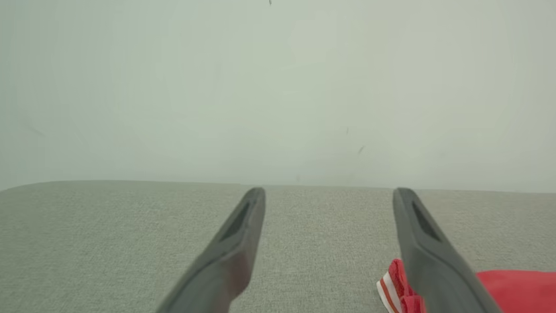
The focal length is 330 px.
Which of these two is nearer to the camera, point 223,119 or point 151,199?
point 151,199

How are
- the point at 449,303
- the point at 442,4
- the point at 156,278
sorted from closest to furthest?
the point at 449,303 < the point at 156,278 < the point at 442,4

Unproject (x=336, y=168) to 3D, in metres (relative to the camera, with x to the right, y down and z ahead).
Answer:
(0.114, 0.024, 0.631)

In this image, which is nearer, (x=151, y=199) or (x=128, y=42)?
(x=151, y=199)

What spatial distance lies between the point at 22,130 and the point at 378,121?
2.036ft

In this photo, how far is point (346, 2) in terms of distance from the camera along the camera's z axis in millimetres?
521

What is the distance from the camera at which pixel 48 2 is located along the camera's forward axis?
20.73 inches

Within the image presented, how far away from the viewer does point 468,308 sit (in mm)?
59

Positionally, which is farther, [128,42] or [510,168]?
[510,168]

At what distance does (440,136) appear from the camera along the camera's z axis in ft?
1.985

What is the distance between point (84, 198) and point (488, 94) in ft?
2.216

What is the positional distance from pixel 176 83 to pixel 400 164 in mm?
440

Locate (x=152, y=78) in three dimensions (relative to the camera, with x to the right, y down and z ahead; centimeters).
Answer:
(-20.5, -12.8, 56.6)

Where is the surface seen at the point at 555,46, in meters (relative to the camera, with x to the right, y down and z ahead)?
(0.521, -0.210, 0.539)

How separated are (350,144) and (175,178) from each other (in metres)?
0.336

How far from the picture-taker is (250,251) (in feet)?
0.292

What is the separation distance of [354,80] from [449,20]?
0.195 m

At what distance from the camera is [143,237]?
1.104 feet

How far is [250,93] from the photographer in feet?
1.886

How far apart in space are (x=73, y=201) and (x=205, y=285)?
0.404 m

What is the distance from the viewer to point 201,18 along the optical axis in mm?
532

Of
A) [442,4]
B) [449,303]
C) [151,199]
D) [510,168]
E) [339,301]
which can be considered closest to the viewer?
[449,303]

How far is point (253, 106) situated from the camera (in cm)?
58.3
